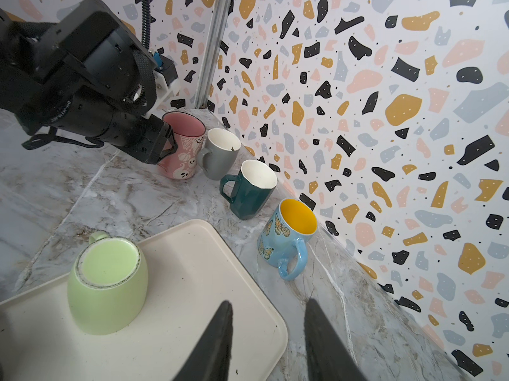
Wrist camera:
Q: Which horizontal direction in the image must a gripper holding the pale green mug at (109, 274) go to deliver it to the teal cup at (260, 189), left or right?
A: right
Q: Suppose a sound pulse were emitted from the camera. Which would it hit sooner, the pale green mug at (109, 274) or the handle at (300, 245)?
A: the pale green mug
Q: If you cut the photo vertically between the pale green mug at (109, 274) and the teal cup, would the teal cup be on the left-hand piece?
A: no
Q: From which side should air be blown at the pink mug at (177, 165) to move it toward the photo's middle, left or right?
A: left
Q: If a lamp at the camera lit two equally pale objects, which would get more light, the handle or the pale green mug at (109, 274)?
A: the pale green mug
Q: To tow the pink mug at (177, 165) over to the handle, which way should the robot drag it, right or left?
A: right
